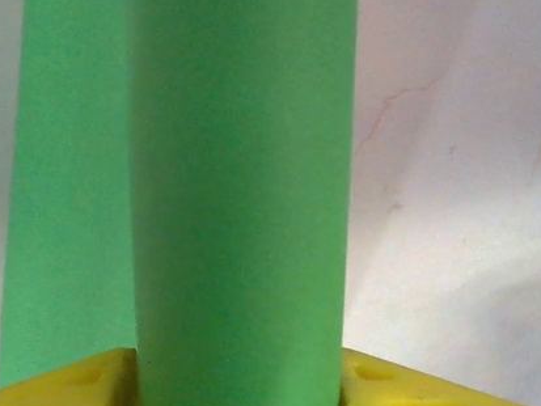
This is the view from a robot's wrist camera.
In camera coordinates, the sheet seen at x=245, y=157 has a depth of 5.5 centimetres.
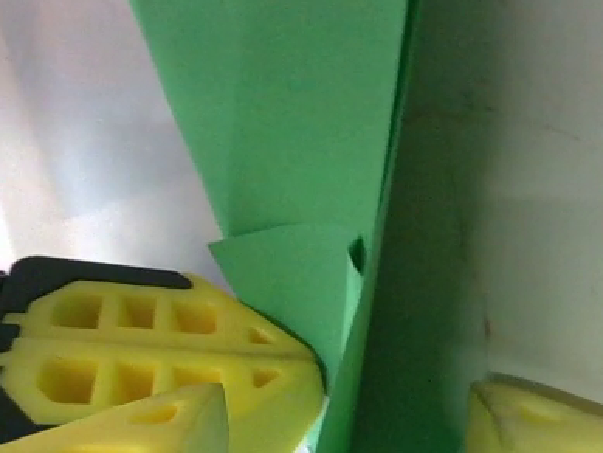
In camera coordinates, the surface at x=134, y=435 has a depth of 7.6 centimetres.
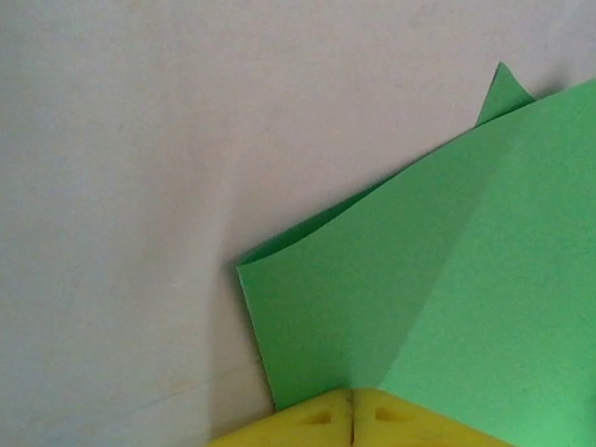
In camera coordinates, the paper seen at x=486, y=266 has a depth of 10.6 centimetres.
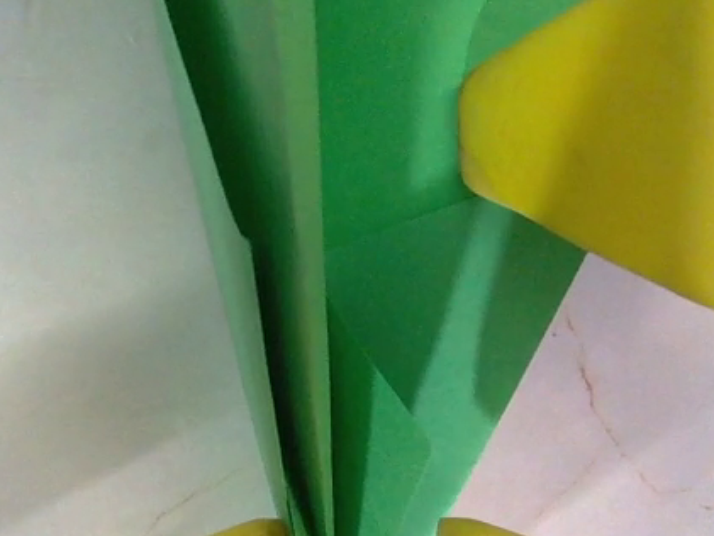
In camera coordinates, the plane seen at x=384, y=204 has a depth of 8.8 centimetres.
